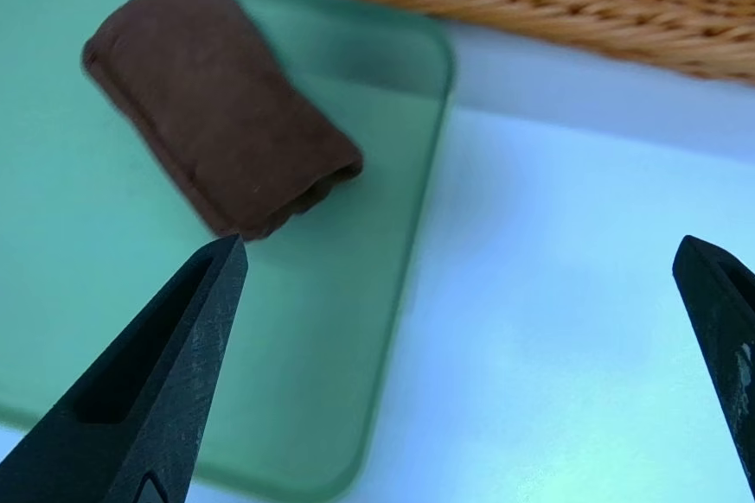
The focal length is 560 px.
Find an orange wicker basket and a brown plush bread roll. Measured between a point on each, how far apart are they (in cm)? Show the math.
Orange wicker basket: pixel (607, 2), depth ≈ 21.1 cm
Brown plush bread roll: pixel (253, 153), depth ≈ 24.6 cm
Difference in the image plane ≈ 15.2 cm
Depth difference = 24.6 - 21.1 = 3.5 cm
Total distance = √(difference in the image plane² + depth difference²) = √(15.2² + 3.5²) = 15.6 cm
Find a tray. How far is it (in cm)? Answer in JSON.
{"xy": [27, 226], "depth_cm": 31.8}
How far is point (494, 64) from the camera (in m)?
0.305
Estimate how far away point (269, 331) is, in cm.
30.2
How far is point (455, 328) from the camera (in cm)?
29.6
